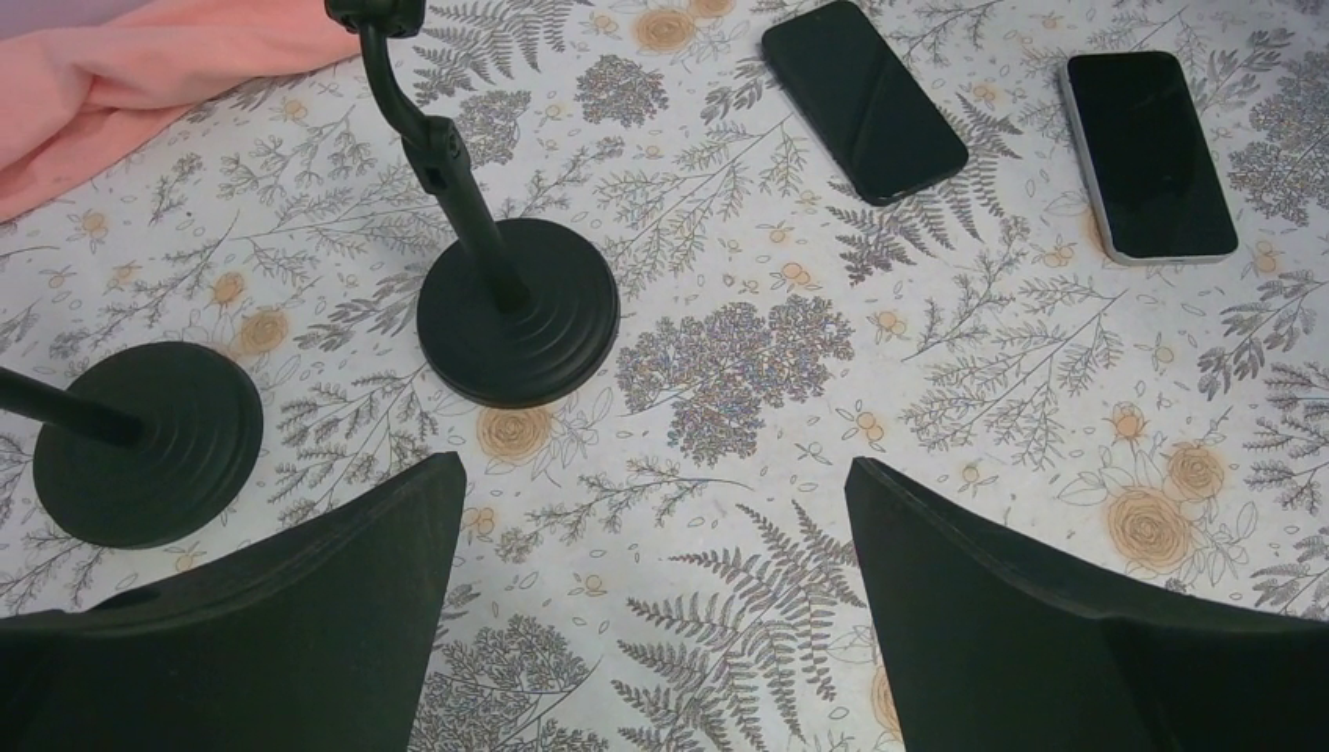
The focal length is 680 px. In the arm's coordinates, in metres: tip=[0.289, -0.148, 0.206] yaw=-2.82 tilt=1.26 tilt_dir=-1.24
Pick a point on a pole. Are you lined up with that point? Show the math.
Pole: pixel (30, 398)
Spot straight below the gripper: (676, 571)
Error right in the image ~ -0.275 m
Error up in the image ~ 0.062 m
Image right, in the arm's axes = (cos(yaw), sin(yaw)) = (cos(-2.82), sin(-2.82)) = (-0.949, -0.316)
Image up, in the arm's axes = (-sin(yaw), cos(yaw)) = (0.316, -0.949)
Move = error right * image right + error up * image up = -0.275 * (-0.949, -0.316) + 0.062 * (0.316, -0.949) = (0.281, 0.028) m
Target = tip + move = (0.289, -0.148) + (0.281, 0.028) = (0.570, -0.120) m
Length of the move = sqrt(0.281**2 + 0.028**2) = 0.282 m
Lined up (within 0.02 m)? 0.282 >= 0.02, so no
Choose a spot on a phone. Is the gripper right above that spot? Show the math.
Phone: pixel (892, 141)
Spot straight below the gripper: (676, 571)
Error right in the image ~ 0.133 m
Error up in the image ~ 0.251 m
Image right, in the arm's axes = (cos(yaw), sin(yaw)) = (cos(-2.82), sin(-2.82)) = (-0.949, -0.316)
Image up, in the arm's axes = (-sin(yaw), cos(yaw)) = (0.316, -0.949)
Move = error right * image right + error up * image up = 0.133 * (-0.949, -0.316) + 0.251 * (0.316, -0.949) = (-0.047, -0.280) m
Target = tip + move = (0.289, -0.148) + (-0.047, -0.280) = (0.242, -0.428) m
Length of the move = sqrt((-0.047)**2 + (-0.280)**2) = 0.284 m
Lined up (within 0.02 m)? 0.284 >= 0.02, so no
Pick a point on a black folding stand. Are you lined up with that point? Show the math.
Black folding stand: pixel (144, 455)
Spot straight below the gripper: (676, 571)
Error right in the image ~ -0.273 m
Error up in the image ~ 0.055 m
Image right, in the arm's axes = (cos(yaw), sin(yaw)) = (cos(-2.82), sin(-2.82)) = (-0.949, -0.316)
Image up, in the arm's axes = (-sin(yaw), cos(yaw)) = (0.316, -0.949)
Move = error right * image right + error up * image up = -0.273 * (-0.949, -0.316) + 0.055 * (0.316, -0.949) = (0.276, 0.034) m
Target = tip + move = (0.289, -0.148) + (0.276, 0.034) = (0.565, -0.114) m
Length of the move = sqrt(0.276**2 + 0.034**2) = 0.278 m
Lined up (within 0.02 m)? 0.278 >= 0.02, so no
